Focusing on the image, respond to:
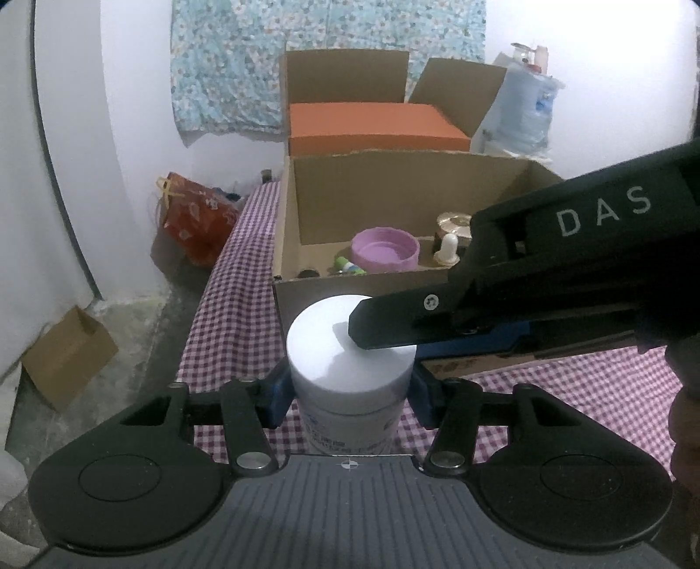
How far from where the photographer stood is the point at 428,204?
0.38 metres

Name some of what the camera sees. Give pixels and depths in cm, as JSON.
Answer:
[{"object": "orange box", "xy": [376, 127], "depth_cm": 67.0}, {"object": "red bag", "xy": [197, 219], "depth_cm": 90.5}, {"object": "white jar", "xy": [324, 350], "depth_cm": 11.8}, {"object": "purple checked cloth", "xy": [236, 285], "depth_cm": 32.7}, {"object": "open cardboard box", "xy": [394, 197], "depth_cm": 36.5}]

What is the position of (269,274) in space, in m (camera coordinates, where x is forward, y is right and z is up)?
(0.344, -0.088, 0.016)

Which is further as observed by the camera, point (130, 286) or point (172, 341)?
point (130, 286)

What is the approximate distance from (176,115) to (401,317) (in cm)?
144.2

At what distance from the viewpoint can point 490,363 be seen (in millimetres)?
238

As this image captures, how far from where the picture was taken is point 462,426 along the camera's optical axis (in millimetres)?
75

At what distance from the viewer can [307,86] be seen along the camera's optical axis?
882 mm

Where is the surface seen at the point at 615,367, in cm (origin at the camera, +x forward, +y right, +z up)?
(23.6, 25.6, -7.6)

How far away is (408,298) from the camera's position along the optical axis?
100 millimetres

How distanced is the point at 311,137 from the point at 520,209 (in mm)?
652

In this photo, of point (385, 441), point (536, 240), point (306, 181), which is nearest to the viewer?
point (536, 240)

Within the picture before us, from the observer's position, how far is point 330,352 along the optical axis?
0.12 metres

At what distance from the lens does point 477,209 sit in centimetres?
38.9

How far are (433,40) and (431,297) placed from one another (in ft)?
4.93

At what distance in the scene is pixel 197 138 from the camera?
1.22 meters

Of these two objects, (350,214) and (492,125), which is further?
(492,125)

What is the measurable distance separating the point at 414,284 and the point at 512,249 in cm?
10.1
